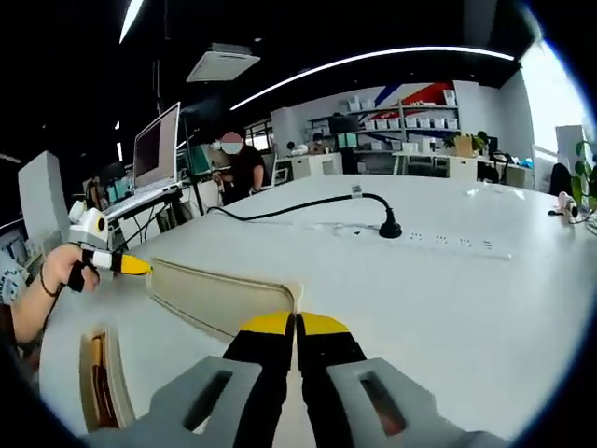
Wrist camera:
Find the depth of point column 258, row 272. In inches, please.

Around 9.7 inches

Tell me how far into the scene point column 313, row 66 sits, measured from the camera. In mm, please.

Around 3116 millimeters

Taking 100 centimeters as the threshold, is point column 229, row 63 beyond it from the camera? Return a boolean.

True

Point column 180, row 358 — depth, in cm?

Around 12.0 centimeters

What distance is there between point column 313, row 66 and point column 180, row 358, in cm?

Around 453.6 centimeters

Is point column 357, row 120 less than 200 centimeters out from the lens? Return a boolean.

False

